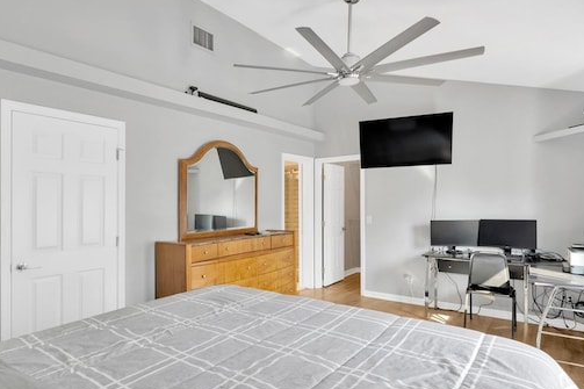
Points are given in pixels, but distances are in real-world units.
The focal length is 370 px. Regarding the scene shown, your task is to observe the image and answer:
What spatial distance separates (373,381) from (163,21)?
136 inches

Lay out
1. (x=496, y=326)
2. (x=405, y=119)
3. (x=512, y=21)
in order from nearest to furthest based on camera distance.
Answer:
1. (x=512, y=21)
2. (x=496, y=326)
3. (x=405, y=119)

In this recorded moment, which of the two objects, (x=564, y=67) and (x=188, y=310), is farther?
(x=564, y=67)

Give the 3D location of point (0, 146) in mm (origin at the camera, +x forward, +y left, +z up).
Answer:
(2341, 1914, 311)

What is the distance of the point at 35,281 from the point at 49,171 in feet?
2.59

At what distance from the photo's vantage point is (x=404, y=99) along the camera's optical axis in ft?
16.1

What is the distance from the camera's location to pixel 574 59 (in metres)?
2.99

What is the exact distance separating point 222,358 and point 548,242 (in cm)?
405

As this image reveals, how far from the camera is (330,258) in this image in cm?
579

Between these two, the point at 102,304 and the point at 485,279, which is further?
the point at 485,279

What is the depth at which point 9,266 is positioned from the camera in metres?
2.37

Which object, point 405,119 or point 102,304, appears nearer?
point 102,304

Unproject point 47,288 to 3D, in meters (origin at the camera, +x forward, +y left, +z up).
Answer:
(2.56, 1.77, -0.68)

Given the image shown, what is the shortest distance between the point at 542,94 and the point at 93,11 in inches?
175

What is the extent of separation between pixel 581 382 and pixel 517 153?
7.83ft

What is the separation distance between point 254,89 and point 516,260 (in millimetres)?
3408

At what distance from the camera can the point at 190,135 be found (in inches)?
147

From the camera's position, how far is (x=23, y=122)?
2.46 m

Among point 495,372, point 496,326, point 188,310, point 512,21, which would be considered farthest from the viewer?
point 496,326

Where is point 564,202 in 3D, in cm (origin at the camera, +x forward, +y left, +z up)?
(399, -284, -9)

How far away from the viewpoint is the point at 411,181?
15.9 feet

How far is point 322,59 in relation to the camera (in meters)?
4.39

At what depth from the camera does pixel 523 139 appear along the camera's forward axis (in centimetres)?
423
